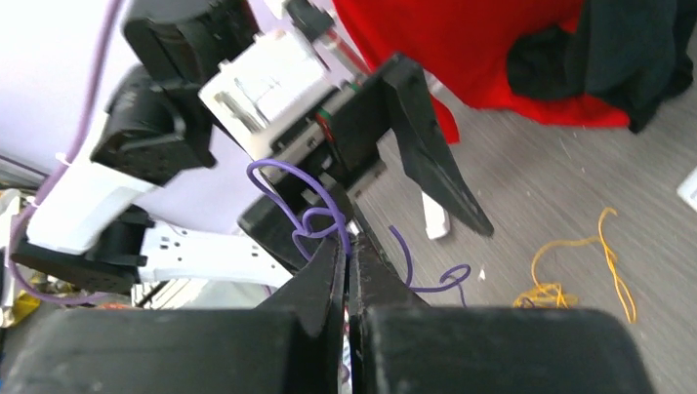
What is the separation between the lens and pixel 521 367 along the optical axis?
1.24 inches

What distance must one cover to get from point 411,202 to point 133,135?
46.8 cm

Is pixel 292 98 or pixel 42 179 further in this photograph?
pixel 42 179

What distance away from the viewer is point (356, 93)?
219mm

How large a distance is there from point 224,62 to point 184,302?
786 mm

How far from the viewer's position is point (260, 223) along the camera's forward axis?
204 millimetres

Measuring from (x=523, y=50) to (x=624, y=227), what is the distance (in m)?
0.287

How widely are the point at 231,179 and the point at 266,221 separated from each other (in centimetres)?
64.8

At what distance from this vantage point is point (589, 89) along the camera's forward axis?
1.111 ft

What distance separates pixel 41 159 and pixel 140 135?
19.76 inches

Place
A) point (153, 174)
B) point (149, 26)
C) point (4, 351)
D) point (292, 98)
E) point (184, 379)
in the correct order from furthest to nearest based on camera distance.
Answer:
point (4, 351)
point (153, 174)
point (149, 26)
point (292, 98)
point (184, 379)

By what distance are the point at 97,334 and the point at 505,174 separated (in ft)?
2.041

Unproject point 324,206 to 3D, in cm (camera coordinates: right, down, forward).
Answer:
(-1.4, 0.5, 24.2)

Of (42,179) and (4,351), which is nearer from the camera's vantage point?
(42,179)

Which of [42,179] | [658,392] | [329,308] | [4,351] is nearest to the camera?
[329,308]

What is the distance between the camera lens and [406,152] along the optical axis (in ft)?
0.865

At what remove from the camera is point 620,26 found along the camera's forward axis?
29.0 cm

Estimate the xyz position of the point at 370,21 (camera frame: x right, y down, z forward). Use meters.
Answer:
(0.022, -0.178, 0.424)

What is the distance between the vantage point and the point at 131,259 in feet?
1.527

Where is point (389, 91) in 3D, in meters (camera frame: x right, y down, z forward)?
(0.022, -0.057, 0.226)

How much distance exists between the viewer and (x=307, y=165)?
237mm

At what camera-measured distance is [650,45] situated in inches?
11.61

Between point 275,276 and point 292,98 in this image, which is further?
point 275,276
